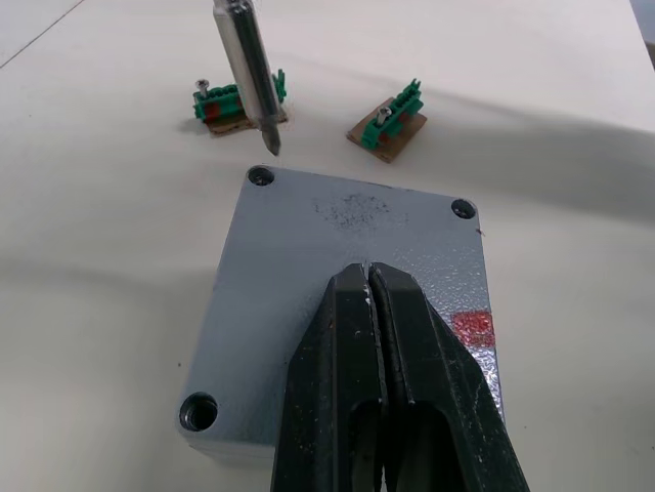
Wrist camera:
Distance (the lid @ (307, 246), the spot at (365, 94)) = 164 millimetres.
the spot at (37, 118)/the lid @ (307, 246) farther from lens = The spot at (37, 118).
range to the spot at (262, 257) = 107 millimetres.
